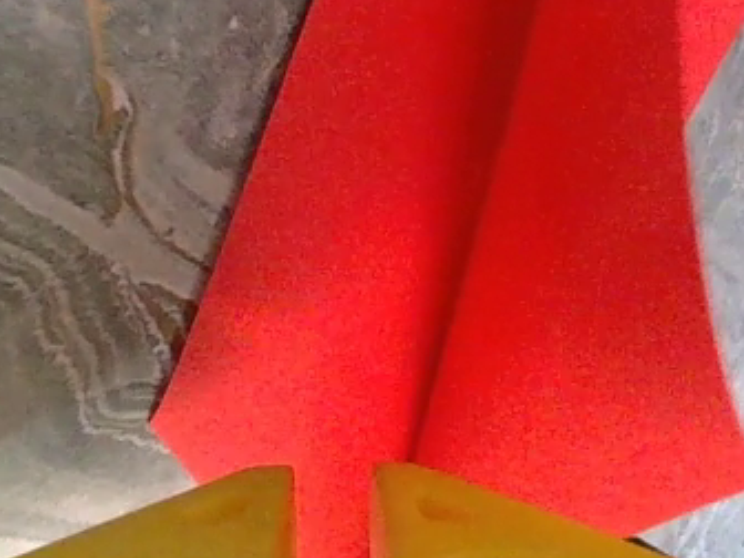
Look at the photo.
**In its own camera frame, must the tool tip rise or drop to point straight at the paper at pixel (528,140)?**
Head up to aim at the paper at pixel (528,140).

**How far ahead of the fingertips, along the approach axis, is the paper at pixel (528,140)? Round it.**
The paper at pixel (528,140) is 4 cm ahead.

